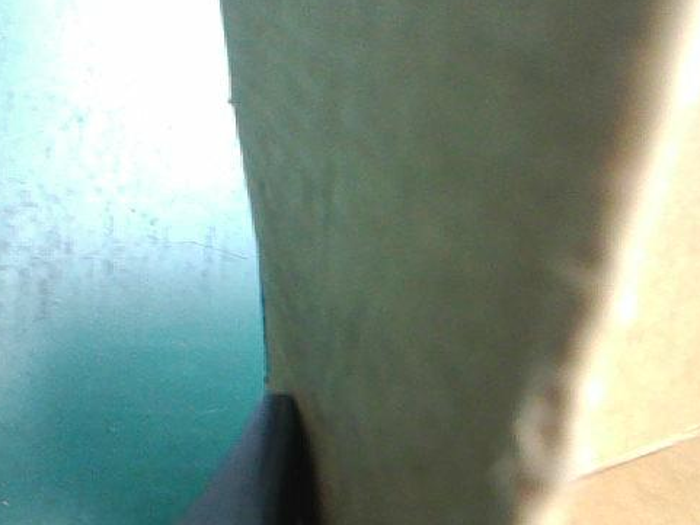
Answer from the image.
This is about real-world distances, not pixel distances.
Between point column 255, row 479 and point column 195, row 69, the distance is 12 in.
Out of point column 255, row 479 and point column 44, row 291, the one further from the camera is point column 44, row 291.
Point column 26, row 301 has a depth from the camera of 12 in.
